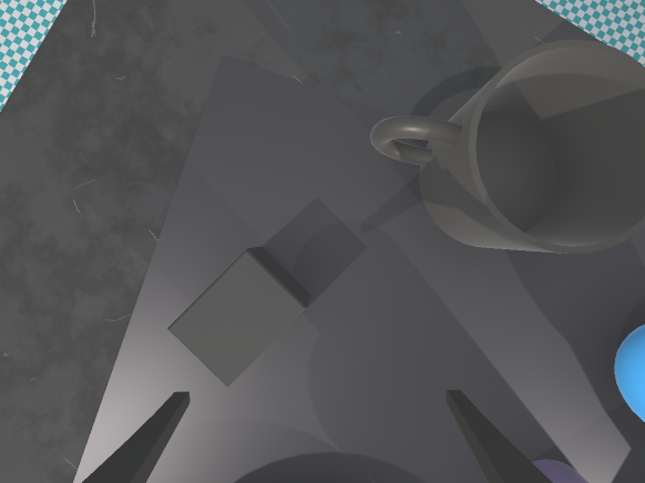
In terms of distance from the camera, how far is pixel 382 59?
0.222 meters

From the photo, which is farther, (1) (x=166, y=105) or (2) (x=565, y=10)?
(2) (x=565, y=10)

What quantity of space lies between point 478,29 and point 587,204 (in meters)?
0.126

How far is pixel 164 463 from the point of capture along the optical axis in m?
0.226

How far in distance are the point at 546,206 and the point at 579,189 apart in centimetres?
2.4

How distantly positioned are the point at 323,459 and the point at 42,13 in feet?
3.669

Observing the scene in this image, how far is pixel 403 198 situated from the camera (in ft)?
0.729

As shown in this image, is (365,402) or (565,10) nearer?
(365,402)

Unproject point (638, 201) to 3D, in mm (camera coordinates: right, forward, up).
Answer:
(137, 152, 17)

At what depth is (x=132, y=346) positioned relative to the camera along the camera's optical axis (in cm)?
22.6

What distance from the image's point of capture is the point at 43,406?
22.7cm

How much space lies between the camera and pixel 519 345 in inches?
8.76

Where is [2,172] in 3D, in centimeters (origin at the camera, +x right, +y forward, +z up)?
(-19.4, 22.6, 4.2)

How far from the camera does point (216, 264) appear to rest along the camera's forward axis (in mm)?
224

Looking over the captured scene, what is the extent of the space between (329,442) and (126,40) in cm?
27.7

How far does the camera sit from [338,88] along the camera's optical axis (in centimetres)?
22.2

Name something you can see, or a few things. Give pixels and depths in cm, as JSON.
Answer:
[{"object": "mug", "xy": [546, 152], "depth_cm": 21.7}, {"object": "block", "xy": [241, 314], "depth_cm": 18.1}]
